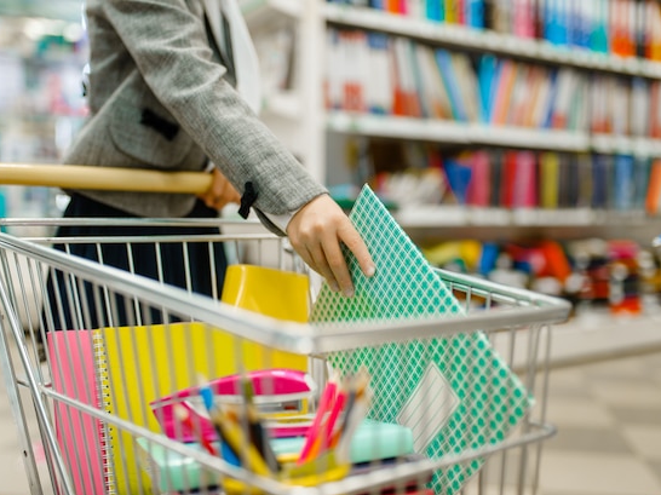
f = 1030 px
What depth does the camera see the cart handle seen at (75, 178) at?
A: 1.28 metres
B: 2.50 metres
A
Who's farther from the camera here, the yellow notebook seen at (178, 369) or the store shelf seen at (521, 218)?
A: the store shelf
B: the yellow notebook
A
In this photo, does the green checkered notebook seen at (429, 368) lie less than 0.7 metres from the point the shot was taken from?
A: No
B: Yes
A
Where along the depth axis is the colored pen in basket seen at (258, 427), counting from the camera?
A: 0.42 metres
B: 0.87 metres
B
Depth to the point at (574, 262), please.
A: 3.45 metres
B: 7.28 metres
A
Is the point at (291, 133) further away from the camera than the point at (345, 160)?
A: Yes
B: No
B
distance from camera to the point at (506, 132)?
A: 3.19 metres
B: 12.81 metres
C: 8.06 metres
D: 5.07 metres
A
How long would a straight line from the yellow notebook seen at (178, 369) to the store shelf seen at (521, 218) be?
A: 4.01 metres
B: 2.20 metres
B
